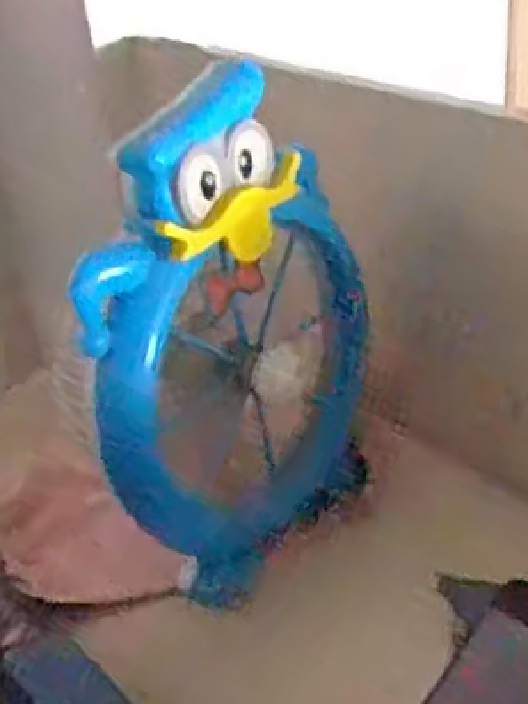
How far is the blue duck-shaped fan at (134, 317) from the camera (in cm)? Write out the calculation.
Opposite edges: (158, 113), (248, 584)
Real size ≈ 29.5 cm
Size in the image = sqrt((248 - 158)^2 + (584 - 113)^2) = 480 px
Focal length ≈ 1040 px
Distance from the camera = focal length * real size / size in the image = 1040 * 29.5 / 480 = 63.9 cm
